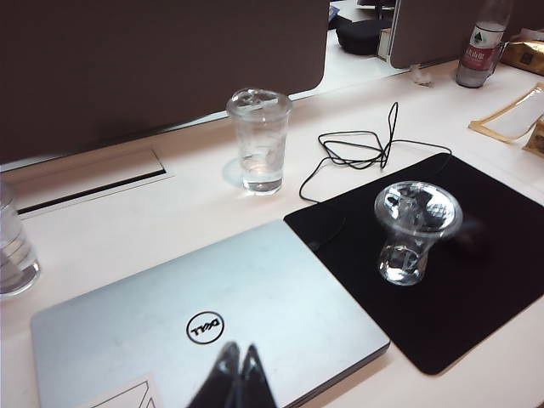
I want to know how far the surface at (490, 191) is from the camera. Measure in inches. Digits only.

24.5

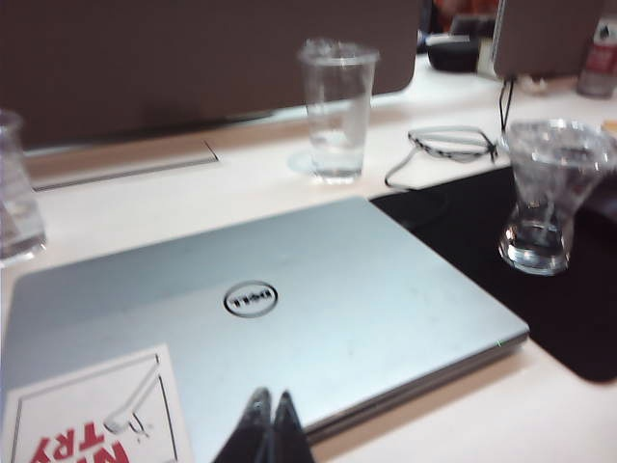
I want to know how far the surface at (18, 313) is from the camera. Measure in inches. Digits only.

12.5

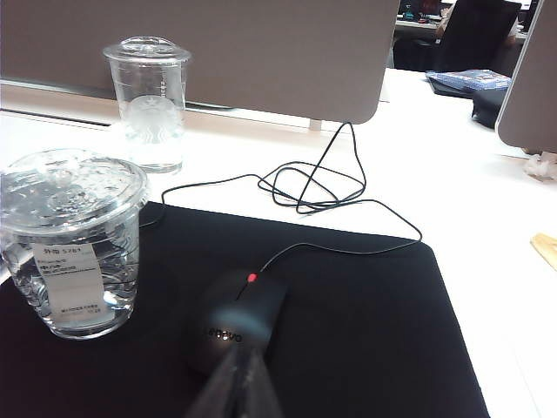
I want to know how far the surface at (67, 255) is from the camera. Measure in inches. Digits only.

9.0

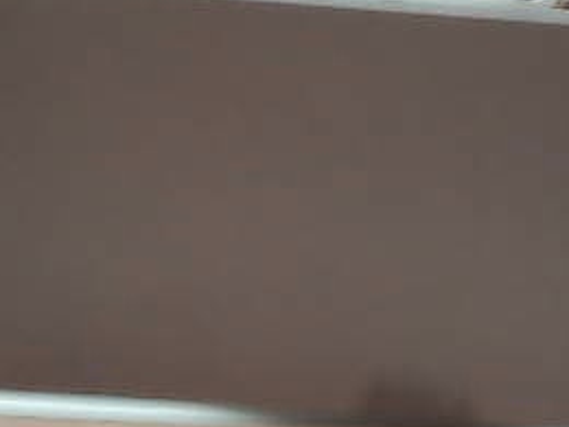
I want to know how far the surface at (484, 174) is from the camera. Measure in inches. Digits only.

28.2

